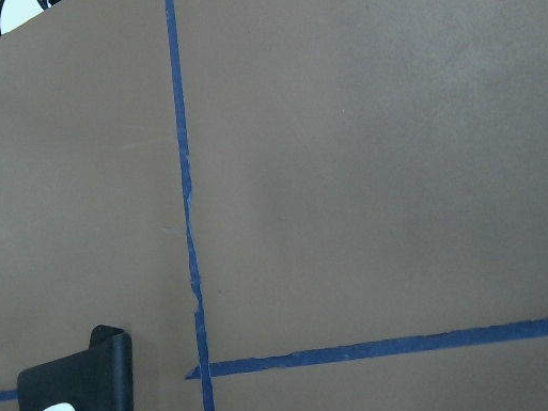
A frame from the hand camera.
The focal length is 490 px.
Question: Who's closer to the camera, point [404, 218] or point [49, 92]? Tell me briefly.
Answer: Point [404, 218] and point [49, 92] differ in depth, and the closer of them is point [404, 218].

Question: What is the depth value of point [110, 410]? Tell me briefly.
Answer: In this image, the depth of point [110, 410] is roughly 0.386 m.

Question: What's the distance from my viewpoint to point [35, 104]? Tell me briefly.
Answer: The camera is separated from point [35, 104] by 0.520 m.

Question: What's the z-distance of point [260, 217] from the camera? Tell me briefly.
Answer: The distance from the camera to point [260, 217] is 0.381 m.

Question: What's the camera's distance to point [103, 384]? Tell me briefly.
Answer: The estimated depth of point [103, 384] from the camera is 0.396 m.

